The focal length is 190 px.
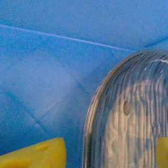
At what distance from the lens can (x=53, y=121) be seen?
4.71 inches

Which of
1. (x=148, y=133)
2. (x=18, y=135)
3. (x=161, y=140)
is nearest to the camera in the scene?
(x=161, y=140)

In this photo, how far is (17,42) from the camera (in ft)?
0.38

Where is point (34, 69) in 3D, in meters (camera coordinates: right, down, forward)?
(-0.029, -0.009, 0.118)

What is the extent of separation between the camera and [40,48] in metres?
0.12

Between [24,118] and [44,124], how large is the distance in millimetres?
12

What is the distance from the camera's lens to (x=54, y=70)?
0.12m

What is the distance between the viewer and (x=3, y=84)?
0.365 feet

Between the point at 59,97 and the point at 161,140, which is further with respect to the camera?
the point at 59,97

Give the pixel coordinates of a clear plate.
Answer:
[156, 120]

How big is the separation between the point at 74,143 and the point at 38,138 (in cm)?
2.2

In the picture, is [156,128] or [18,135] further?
[156,128]

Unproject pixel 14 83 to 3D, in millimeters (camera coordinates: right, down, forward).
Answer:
(-39, 0, 113)

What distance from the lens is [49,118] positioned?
0.12 metres

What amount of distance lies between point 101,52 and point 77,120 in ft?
0.17

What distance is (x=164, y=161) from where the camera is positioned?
79 mm

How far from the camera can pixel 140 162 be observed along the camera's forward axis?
0.431 ft

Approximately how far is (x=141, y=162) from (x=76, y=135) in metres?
0.05
